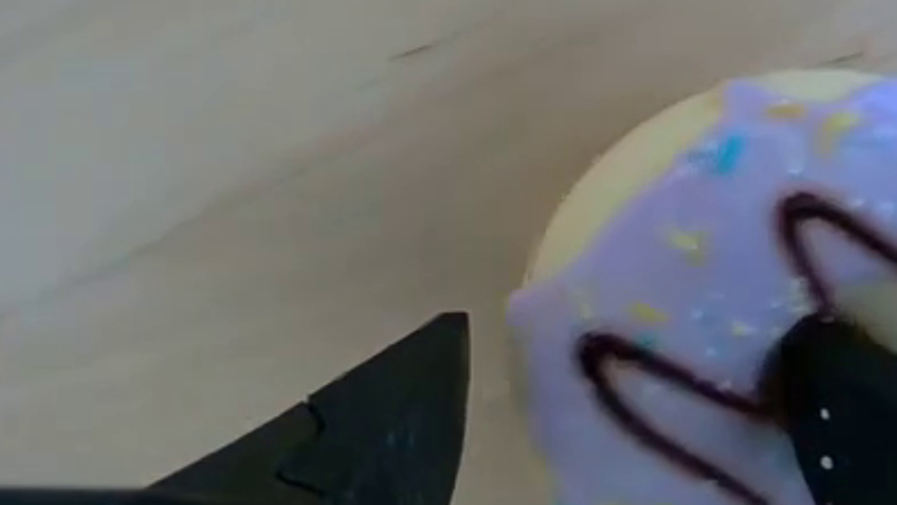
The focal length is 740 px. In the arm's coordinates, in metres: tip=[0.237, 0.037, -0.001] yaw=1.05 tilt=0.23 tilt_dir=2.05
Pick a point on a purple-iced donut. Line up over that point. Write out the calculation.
Purple-iced donut: at (687, 281)
Where the gripper would land: (602, 344)
Gap right in the image ≈ 0.006 m
Gap up in the image ≈ 0.014 m
Image right, in the arm's axes = (cos(yaw), sin(yaw)) = (cos(1.05), sin(1.05)) = (0.498, 0.867)
Image up, in the arm's axes = (-sin(yaw), cos(yaw)) = (-0.867, 0.498)
Move = gap right · image right + gap up · image up = 0.006 · (0.498, 0.867) + 0.014 · (-0.867, 0.498) = (-0.009, 0.012) m
Target = tip + move = (0.237, 0.037) + (-0.009, 0.012) = (0.228, 0.049) m
Distance to move = √((-0.009)² + 0.012²) = 0.015 m
Lined up before the move (within 0.02 m)? 0.015 < 0.02, so yes
